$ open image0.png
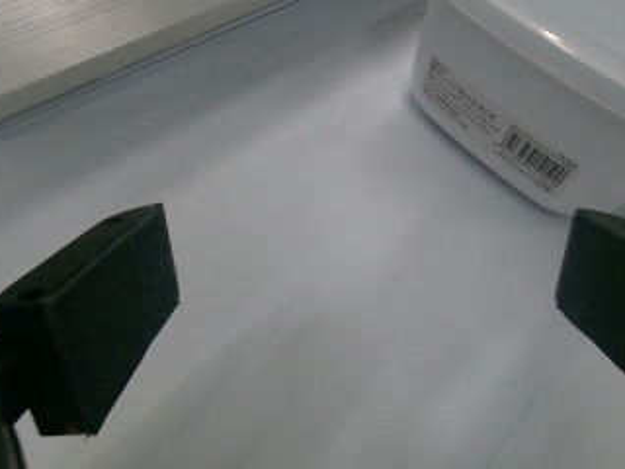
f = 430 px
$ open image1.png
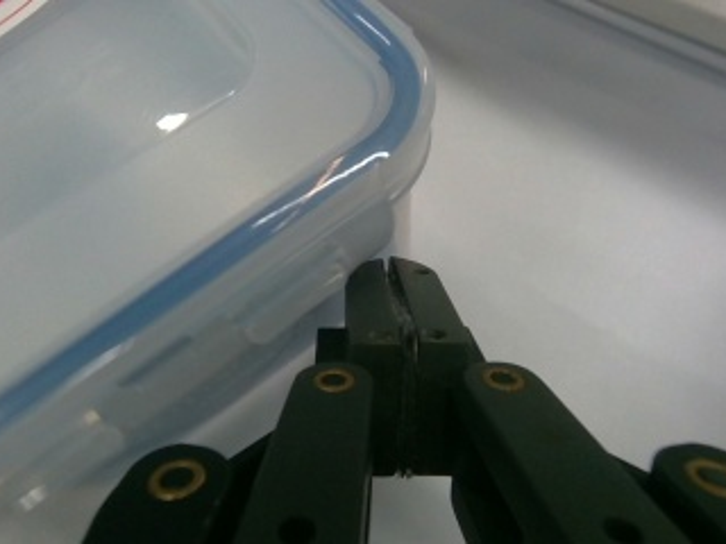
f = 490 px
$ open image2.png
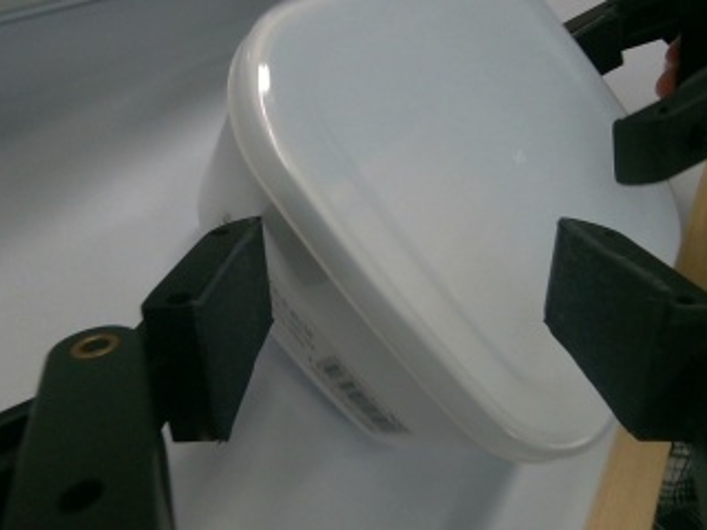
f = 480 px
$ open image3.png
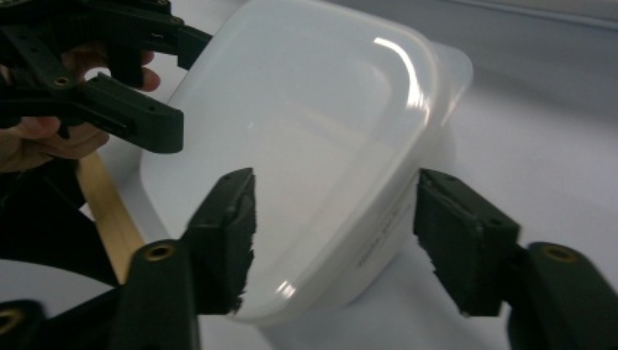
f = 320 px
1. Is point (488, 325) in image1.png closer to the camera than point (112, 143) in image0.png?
yes
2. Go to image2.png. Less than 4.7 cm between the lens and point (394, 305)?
no
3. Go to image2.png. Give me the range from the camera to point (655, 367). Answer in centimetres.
about 6.5 cm
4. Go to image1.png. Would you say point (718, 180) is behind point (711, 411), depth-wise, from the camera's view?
yes
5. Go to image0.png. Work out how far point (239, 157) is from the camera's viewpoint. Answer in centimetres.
about 17.6 cm
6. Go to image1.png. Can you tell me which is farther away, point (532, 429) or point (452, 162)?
point (452, 162)
